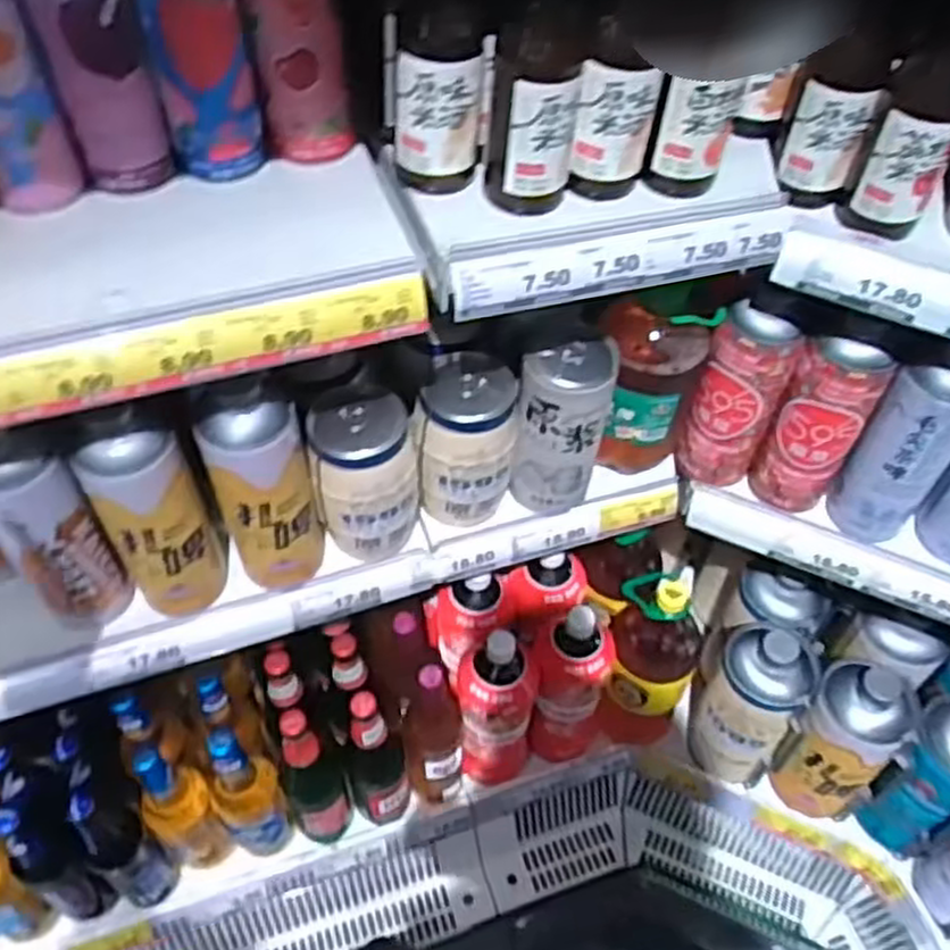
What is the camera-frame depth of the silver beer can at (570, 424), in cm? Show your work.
Opposite edges: (574, 338), (557, 512)
Physical size across the view: about 17.0 cm
Apparent size = sqrt((574 - 557)^2 + (512 - 338)^2) = 175 px
Focal length: about 870 px
Distance from the camera = focal length * physical size / apparent size = 870 * 17.0 / 175 = 84.5 cm
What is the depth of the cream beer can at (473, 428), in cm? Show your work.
Opposite edges: (466, 351), (466, 527)
Physical size across the view: about 17.3 cm
Apparent size = 527 - 351 = 176 px
Distance from the camera = focal length * physical size / apparent size = 870 * 17.3 / 176 = 85.5 cm
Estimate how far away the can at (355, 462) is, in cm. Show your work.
Opposite edges: (352, 384), (379, 561)
Physical size across the view: about 16.8 cm
Apparent size = sqrt((379 - 352)^2 + (561 - 384)^2) = 179 px
Distance from the camera = focal length * physical size / apparent size = 870 * 16.8 / 179 = 81.7 cm
